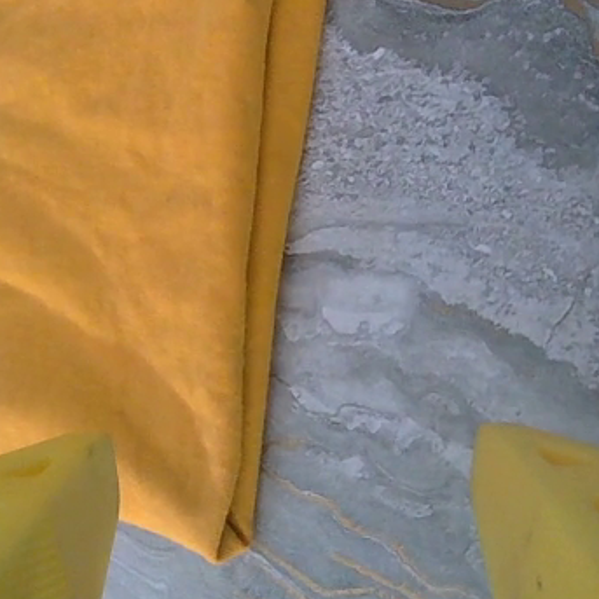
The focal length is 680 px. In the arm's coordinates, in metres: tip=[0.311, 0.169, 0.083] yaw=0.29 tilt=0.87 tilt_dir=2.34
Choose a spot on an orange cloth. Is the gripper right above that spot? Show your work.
Orange cloth: at (14, 184)
Where the gripper would land: (440, 440)
Offset right in the image ≈ -0.120 m
Offset up in the image ≈ 0.076 m
Image right, in the arm's axes = (cos(yaw), sin(yaw)) = (cos(0.29), sin(0.29)) = (0.958, 0.286)
Image up, in the arm's axes = (-sin(yaw), cos(yaw)) = (-0.286, 0.958)
Move = offset right · image right + offset up · image up = -0.120 · (0.958, 0.286) + 0.076 · (-0.286, 0.958) = (-0.137, 0.038) m
Target = tip + move = (0.311, 0.169) + (-0.137, 0.038) = (0.174, 0.207) m
Length of the move = √((-0.137)² + 0.038²) = 0.142 m
Lined up (within 0.02 m)? 0.142 ≥ 0.02, so no
